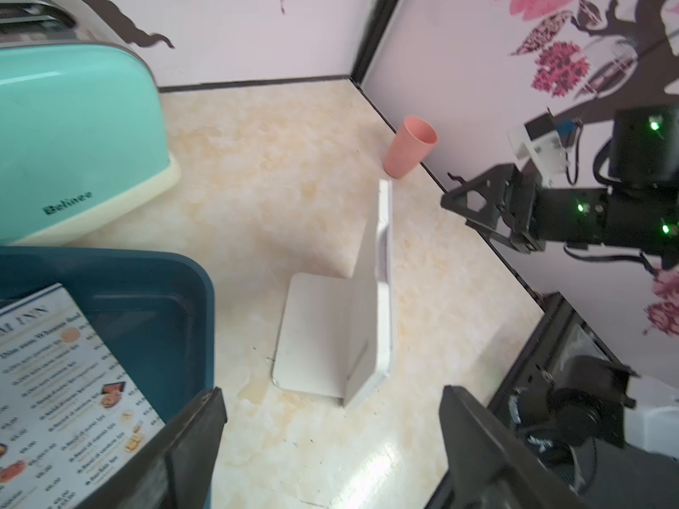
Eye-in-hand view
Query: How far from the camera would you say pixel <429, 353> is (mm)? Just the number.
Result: 456
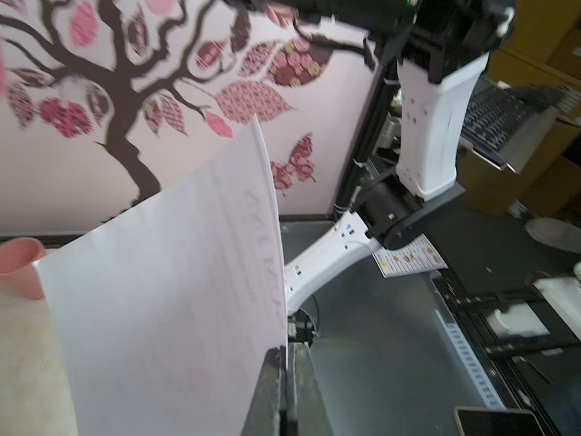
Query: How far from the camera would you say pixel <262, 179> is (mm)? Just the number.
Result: 109
